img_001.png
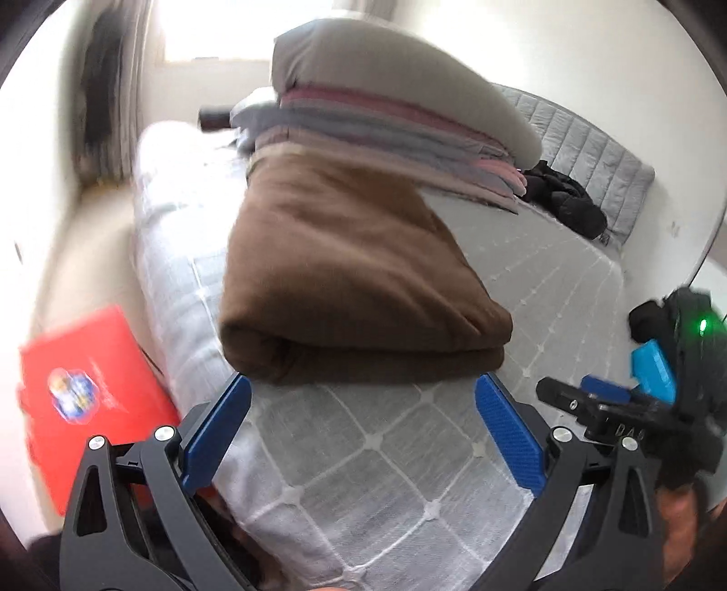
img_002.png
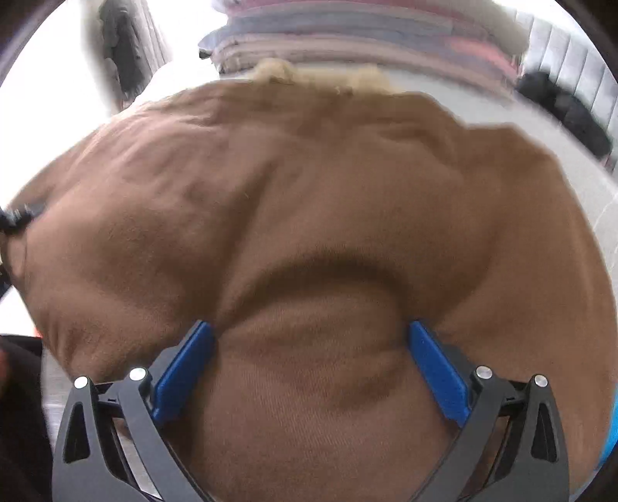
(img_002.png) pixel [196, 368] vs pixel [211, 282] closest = pixel [196, 368]
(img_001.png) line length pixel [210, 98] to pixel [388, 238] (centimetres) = 230.2
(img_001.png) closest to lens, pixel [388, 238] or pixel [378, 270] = pixel [378, 270]
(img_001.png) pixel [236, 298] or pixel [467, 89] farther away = pixel [467, 89]
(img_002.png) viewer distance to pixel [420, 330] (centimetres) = 10.2
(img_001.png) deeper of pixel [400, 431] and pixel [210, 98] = pixel [210, 98]
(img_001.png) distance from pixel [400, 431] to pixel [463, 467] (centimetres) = 6.7
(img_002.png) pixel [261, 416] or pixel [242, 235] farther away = pixel [242, 235]
